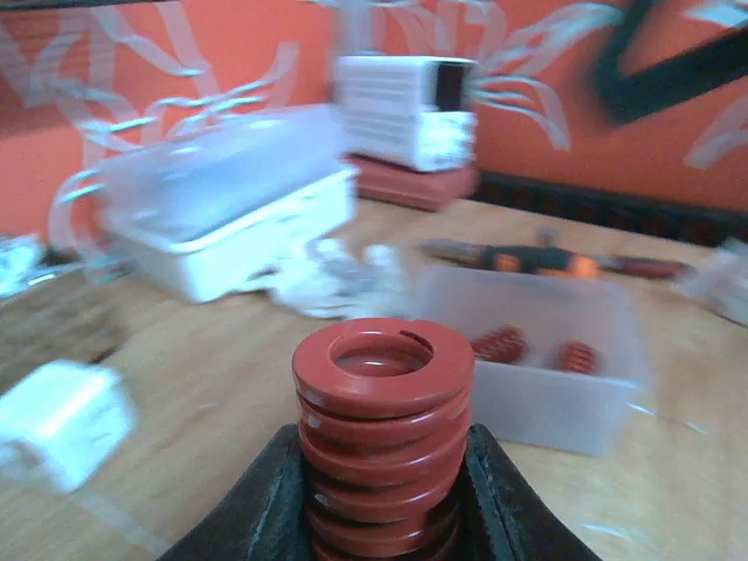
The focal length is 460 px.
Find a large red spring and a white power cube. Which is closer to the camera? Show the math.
Large red spring: at (382, 385), depth ≈ 6.7 cm
White power cube: at (68, 414), depth ≈ 27.1 cm
Comparison: 6.7 < 27.1
Closer to the camera: large red spring
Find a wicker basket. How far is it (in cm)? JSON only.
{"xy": [61, 318], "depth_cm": 34.4}
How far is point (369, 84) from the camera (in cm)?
65.7
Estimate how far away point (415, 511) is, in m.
0.07
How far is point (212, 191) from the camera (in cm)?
43.0
